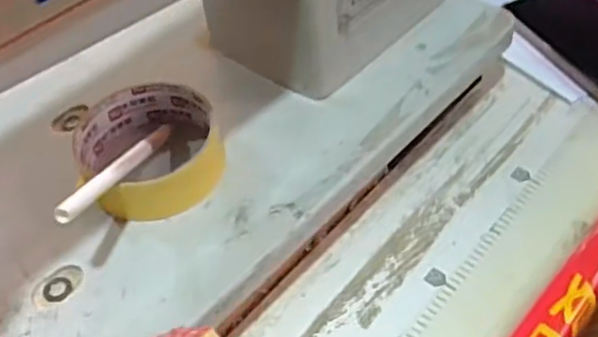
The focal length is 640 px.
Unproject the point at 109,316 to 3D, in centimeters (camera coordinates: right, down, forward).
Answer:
(-9.3, 7.3, 31.4)

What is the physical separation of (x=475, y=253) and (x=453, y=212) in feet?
0.107

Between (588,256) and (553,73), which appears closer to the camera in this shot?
(588,256)

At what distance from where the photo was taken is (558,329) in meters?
0.345

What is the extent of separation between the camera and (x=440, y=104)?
1.317 feet

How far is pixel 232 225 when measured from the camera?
34.3 cm

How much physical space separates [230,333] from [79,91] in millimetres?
190

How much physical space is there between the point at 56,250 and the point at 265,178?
0.390 ft

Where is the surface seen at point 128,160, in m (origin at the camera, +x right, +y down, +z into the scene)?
(-0.090, -0.004, 0.338)

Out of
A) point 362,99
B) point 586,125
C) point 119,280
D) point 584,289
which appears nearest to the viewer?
point 119,280

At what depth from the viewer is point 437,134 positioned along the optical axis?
454 mm

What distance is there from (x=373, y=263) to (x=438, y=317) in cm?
5.0

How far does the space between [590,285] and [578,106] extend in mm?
152

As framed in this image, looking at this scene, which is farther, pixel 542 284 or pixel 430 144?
pixel 430 144

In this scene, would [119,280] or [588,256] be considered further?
[588,256]

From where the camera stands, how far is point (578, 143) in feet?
1.428

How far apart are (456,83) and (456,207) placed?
0.259 ft

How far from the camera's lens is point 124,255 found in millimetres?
335

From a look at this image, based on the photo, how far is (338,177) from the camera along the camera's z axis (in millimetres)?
359

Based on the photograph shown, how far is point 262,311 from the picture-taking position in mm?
368

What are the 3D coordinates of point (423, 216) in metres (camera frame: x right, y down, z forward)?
(0.078, 0.030, 0.404)

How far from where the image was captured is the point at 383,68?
41.6 cm

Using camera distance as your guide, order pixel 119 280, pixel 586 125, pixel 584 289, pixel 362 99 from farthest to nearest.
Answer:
pixel 586 125
pixel 362 99
pixel 584 289
pixel 119 280
